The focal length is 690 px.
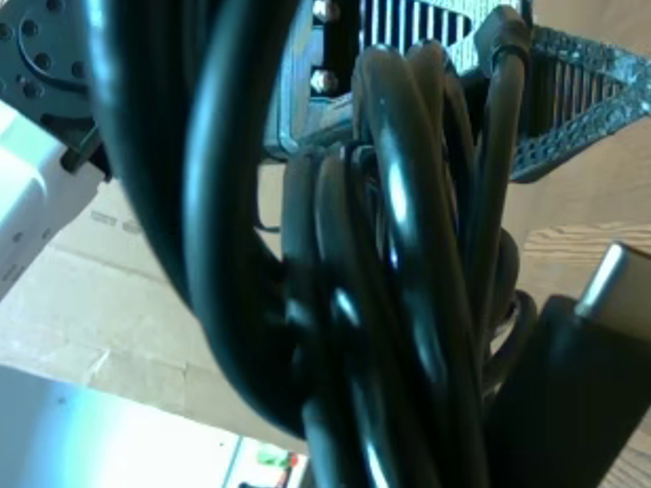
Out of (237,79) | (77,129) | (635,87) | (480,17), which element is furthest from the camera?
(77,129)

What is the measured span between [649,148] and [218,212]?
62.3 centimetres

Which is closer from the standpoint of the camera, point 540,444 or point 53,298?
point 540,444

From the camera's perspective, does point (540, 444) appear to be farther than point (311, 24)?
No

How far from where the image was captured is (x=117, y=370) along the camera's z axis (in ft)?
2.821

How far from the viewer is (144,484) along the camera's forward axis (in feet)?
12.634

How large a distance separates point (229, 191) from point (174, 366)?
0.825 meters

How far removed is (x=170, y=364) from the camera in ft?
2.816

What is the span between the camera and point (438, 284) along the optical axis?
2.69 inches

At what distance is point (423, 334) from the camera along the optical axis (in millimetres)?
68

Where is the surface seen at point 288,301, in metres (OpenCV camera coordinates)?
(-0.003, 0.006, 0.072)

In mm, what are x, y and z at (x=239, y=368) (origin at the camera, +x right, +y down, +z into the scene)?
(-8, 12, 69)

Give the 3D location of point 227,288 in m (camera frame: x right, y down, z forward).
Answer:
(-0.009, 0.004, 0.067)

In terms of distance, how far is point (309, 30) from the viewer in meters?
0.216

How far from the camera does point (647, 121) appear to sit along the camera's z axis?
2.060 ft

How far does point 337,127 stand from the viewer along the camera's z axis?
0.210 metres

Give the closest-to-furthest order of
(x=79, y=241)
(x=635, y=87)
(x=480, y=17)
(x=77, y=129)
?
(x=480, y=17) → (x=635, y=87) → (x=77, y=129) → (x=79, y=241)

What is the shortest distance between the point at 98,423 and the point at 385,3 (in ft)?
13.086

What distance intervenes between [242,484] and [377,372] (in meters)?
3.742

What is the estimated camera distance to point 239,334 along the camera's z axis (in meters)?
0.068

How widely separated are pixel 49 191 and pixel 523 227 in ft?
2.268

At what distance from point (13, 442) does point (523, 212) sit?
367.9 centimetres

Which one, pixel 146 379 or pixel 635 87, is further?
pixel 146 379
